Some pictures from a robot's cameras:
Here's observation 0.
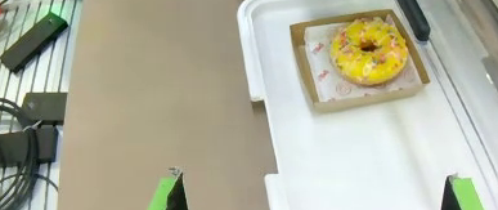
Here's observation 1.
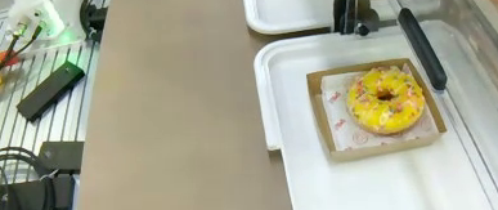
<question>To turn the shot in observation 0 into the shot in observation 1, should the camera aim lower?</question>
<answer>No.</answer>
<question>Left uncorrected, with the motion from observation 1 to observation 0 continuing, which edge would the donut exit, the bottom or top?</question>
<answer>Top.</answer>
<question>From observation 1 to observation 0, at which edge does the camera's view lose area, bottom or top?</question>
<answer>Top.</answer>
